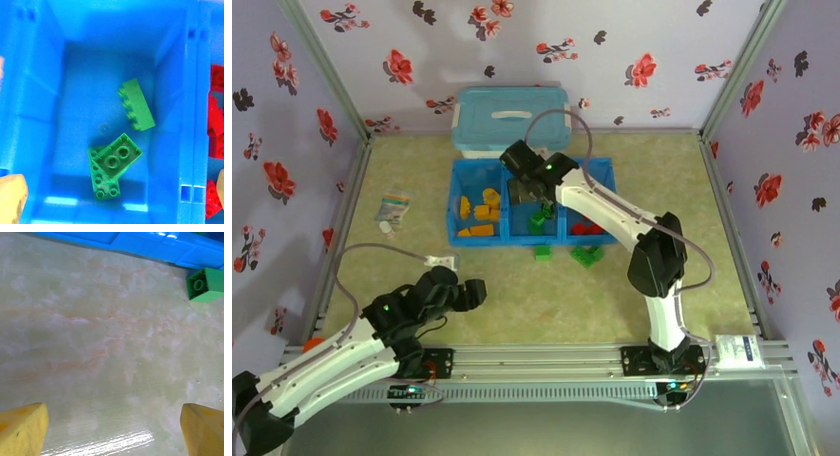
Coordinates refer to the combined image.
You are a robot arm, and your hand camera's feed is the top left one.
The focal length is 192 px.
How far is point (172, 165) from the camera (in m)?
0.16
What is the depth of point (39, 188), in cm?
21.0
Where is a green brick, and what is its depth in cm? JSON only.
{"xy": [136, 105], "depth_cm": 23.4}
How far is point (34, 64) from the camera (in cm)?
17.1
